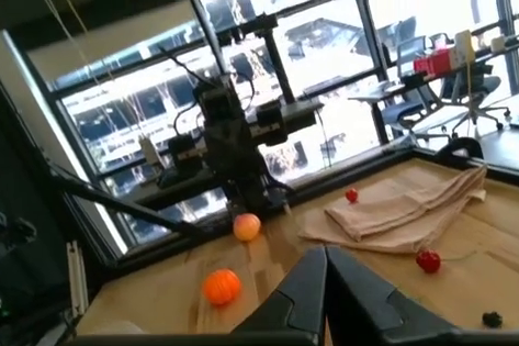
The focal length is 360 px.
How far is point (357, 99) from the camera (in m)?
2.83
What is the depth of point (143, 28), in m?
2.94
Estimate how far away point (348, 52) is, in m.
3.35
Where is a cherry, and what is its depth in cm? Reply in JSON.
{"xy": [427, 256], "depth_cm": 40.2}
